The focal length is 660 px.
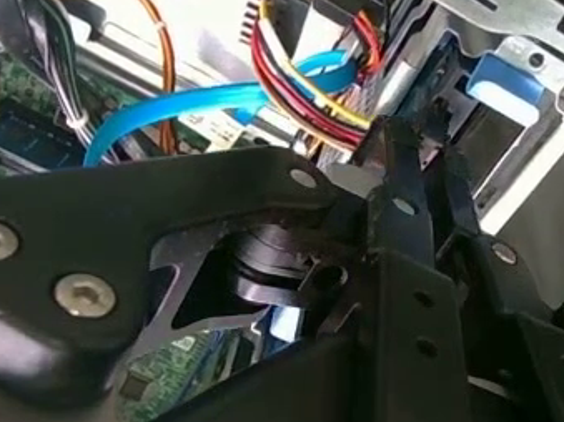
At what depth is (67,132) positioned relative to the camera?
0.333 m

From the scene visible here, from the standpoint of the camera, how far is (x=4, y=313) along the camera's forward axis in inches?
2.65

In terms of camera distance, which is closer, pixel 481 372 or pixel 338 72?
pixel 481 372

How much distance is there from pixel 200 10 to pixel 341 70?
0.118 m

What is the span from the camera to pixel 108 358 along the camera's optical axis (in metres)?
0.070

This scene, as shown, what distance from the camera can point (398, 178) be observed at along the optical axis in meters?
0.128

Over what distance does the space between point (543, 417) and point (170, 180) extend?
60 millimetres

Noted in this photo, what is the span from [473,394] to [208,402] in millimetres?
37

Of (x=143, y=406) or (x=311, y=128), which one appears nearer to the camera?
(x=311, y=128)

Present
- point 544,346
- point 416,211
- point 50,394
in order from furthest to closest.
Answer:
point 416,211 > point 544,346 > point 50,394

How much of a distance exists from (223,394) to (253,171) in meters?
0.044

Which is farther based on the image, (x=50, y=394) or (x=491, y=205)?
(x=491, y=205)

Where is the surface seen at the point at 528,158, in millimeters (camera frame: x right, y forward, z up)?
(60, 154, 13)

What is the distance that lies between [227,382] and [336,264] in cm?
4.0

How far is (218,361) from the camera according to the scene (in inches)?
14.36

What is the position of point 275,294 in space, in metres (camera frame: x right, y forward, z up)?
(-0.001, 0.110, -0.014)

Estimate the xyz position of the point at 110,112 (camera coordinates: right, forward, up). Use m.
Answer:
(-0.065, 0.264, 0.038)

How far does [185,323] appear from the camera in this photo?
0.342 ft

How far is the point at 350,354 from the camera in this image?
0.084 metres

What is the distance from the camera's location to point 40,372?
6.8cm

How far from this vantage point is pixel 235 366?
34.2cm

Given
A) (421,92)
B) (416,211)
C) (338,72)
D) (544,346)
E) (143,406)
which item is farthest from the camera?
(143,406)
